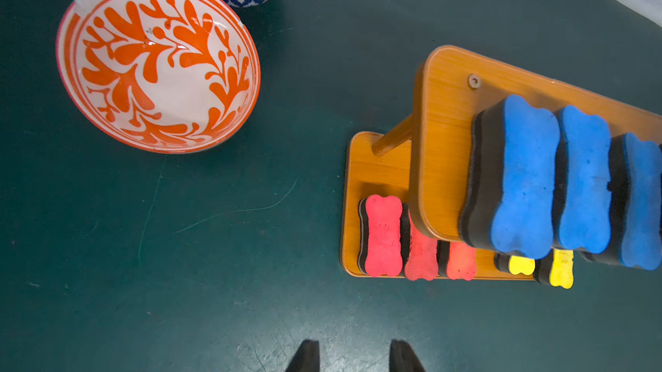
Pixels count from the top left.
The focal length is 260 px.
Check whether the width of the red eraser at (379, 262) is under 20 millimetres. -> No.
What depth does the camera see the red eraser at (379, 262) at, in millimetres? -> 240 millimetres.
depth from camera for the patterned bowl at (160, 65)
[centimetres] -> 20.4 centimetres.
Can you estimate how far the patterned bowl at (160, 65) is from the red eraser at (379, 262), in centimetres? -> 23.1 centimetres.
